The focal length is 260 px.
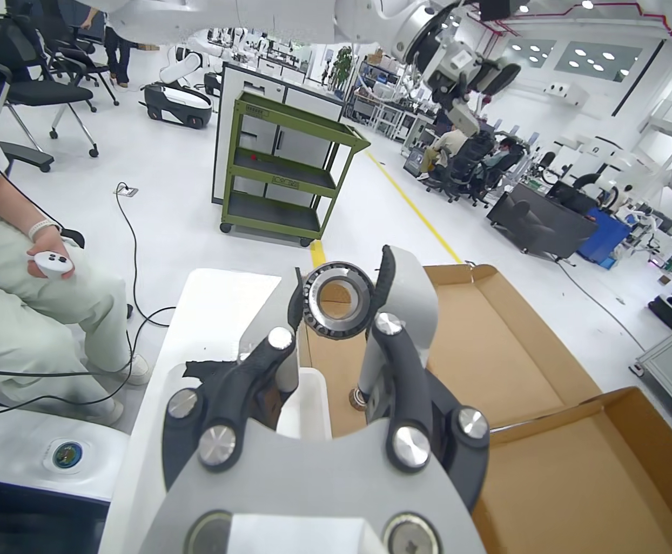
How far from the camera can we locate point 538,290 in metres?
2.279

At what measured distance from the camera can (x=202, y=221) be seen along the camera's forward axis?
1.572m

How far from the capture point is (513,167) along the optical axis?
3.267 metres

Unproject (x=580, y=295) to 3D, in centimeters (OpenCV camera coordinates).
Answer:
(242.6, 18.2, 249.7)

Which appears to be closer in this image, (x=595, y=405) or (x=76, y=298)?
(x=595, y=405)

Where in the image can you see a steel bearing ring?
(339, 308)

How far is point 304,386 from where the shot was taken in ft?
1.230

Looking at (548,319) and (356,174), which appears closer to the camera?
(548,319)

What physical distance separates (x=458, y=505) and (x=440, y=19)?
45.8 cm

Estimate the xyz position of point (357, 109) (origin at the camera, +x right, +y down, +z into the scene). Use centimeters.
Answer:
(41.4, -329.7, 486.7)

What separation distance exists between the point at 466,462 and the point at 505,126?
6.677 metres

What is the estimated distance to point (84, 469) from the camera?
422 millimetres

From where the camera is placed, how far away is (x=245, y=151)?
146.2 centimetres

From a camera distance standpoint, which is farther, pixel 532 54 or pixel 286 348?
pixel 532 54

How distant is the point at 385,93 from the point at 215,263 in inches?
200.75

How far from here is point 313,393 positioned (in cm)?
36.9

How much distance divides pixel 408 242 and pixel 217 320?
1.869 m

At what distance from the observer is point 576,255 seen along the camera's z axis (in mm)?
3318
